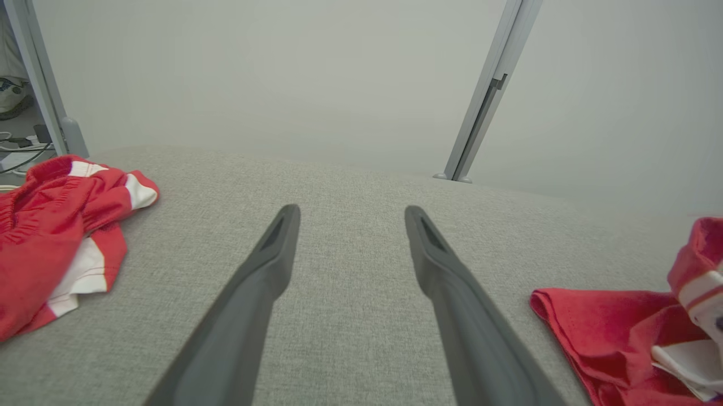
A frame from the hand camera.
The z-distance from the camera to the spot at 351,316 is 8 inches.
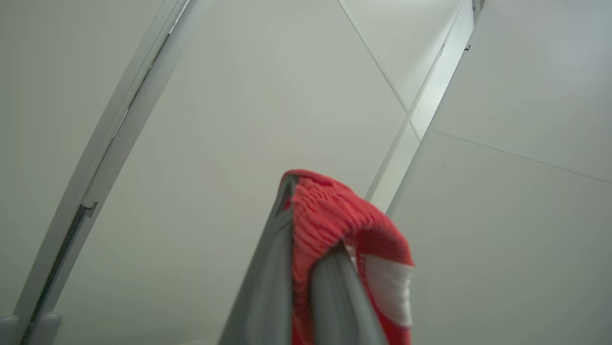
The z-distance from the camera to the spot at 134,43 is 14 inches.
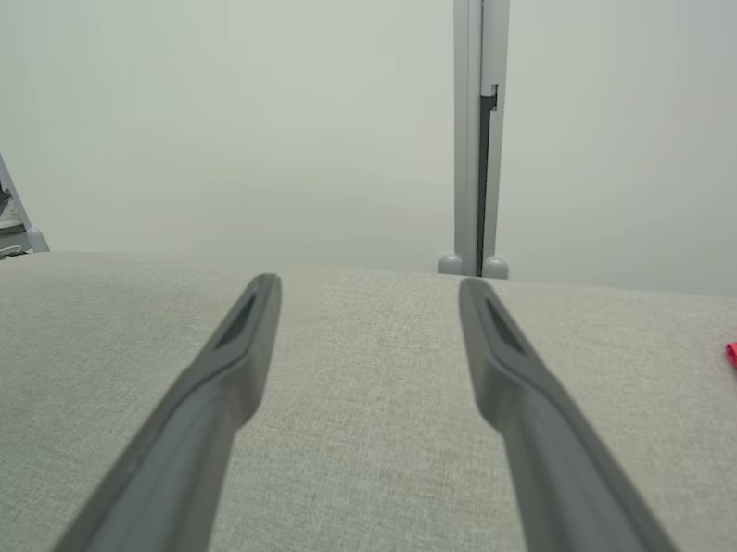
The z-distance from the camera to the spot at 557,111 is 23 inches.
